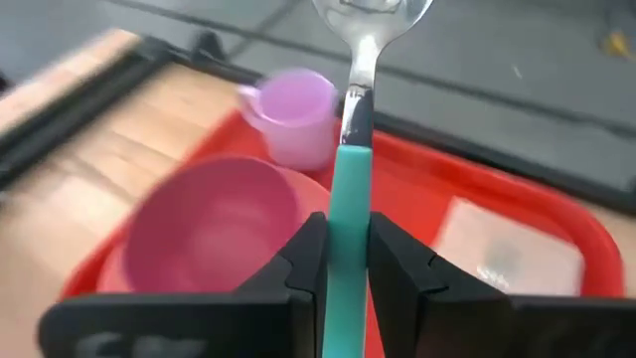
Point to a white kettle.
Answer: No white kettle in view, so I can't say.
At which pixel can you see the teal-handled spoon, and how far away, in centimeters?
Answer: [350, 170], 10 centimeters
